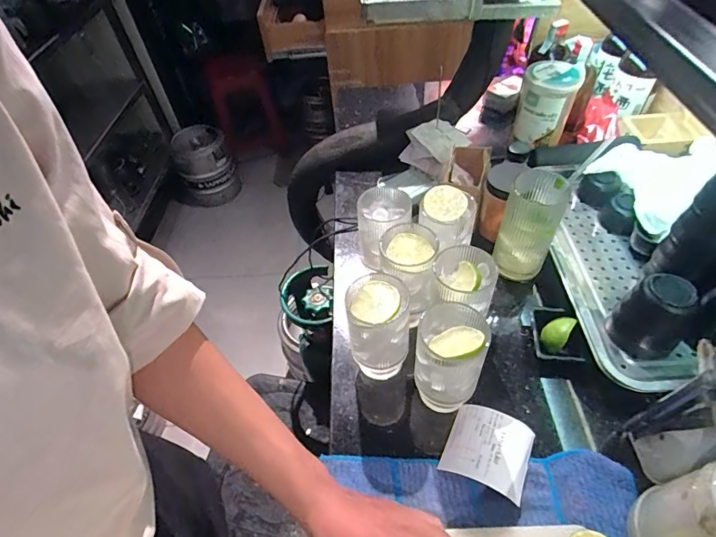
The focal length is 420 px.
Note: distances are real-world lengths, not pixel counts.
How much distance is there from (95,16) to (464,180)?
4.624 feet

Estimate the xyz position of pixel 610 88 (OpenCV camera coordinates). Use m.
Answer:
(0.445, -0.318, 0.741)

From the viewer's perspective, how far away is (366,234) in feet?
1.746

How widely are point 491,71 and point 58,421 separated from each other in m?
0.765

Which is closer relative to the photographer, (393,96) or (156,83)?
(393,96)

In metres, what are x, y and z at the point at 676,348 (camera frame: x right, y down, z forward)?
(0.360, 0.090, 0.475)

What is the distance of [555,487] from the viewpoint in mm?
423

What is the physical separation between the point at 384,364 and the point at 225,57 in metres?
1.841

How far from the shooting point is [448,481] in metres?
0.430

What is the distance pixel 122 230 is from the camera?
32.3cm

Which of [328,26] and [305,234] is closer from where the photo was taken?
[305,234]

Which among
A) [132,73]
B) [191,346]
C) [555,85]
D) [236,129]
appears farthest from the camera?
[236,129]

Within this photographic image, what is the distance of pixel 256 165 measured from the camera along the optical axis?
193.0cm

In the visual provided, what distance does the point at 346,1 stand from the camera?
1131 mm

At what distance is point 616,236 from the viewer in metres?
0.597

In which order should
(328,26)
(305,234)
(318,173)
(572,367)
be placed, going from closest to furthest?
(572,367) < (318,173) < (305,234) < (328,26)

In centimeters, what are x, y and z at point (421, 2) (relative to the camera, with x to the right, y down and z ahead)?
(9.2, -38.4, 60.7)

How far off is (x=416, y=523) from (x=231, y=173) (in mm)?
1567

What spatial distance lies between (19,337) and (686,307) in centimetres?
54.9

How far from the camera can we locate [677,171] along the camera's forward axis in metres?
0.605

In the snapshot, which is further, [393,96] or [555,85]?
[393,96]

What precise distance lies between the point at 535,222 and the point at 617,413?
0.237m

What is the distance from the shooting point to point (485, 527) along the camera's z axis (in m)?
0.403
